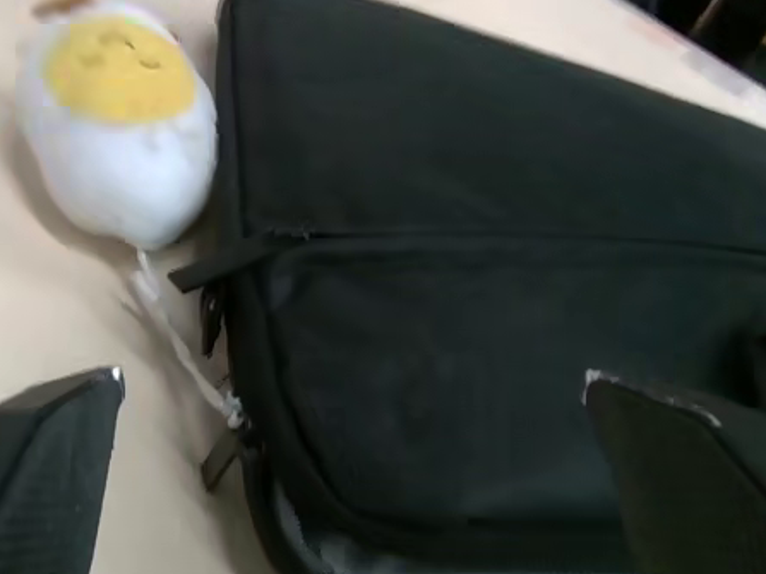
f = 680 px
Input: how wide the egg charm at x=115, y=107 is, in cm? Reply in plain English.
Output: Maybe 6.2 centimeters.
